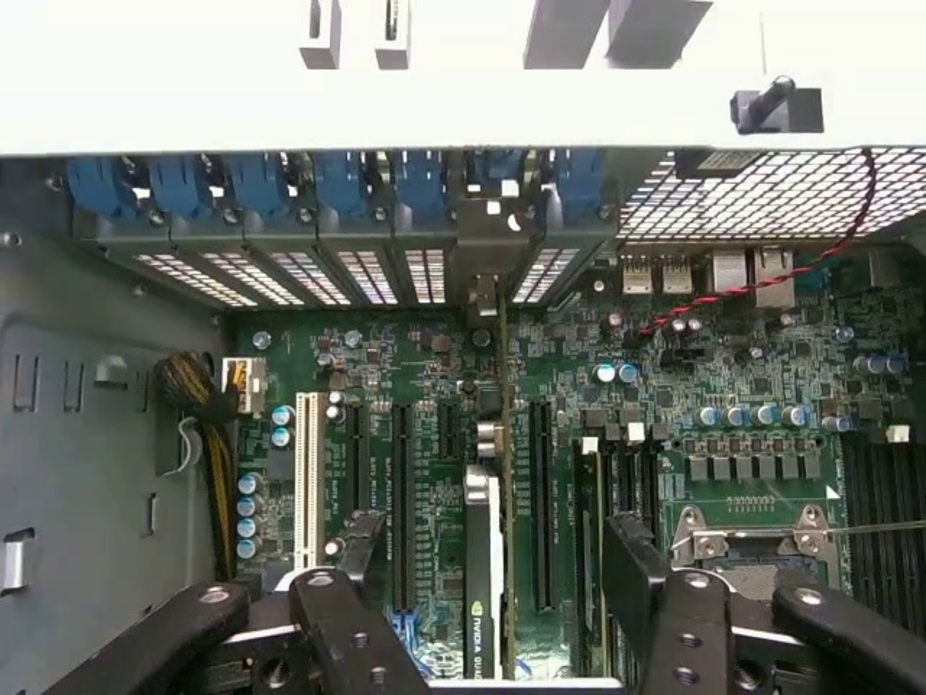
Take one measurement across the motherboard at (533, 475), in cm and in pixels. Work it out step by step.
Real size ≈ 27.3 cm
Opposite edges: (239, 475), (842, 475)
Apparent size = 842 − 239 = 603 px
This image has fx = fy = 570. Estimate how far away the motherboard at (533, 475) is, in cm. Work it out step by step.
Depth = focal length × real size / apparent size = 570 × 27.3 / 603 = 25.8 cm
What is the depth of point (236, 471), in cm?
25.3
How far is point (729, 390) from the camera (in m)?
0.263
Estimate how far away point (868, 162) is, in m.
0.151
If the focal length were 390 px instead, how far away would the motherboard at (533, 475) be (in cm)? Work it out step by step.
Depth = focal length × real size / apparent size = 390 × 27.3 / 603 = 17.7 cm
